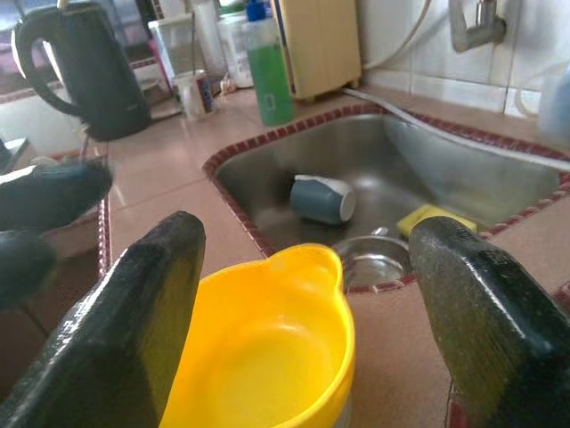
Relative to the camera, the bowl at pixel column 268, row 352 sits at a depth of 0.225 m.
Relative to the camera, pixel column 316, row 361 sits at a depth of 0.210 m.
Relative to the camera, pixel column 389, row 365 sits at a depth of 0.225 m.
Relative to the camera, pixel column 207, row 189 sits at a depth of 0.494 m.
Relative to the camera, pixel column 416, row 86 sits at a depth of 0.647 m.
Relative to the camera, pixel column 224, row 376 sits at a depth of 0.217 m.
Ranking pixel column 497, row 234 and pixel column 531, row 144 by depth, the farther comes out as pixel column 531, row 144.
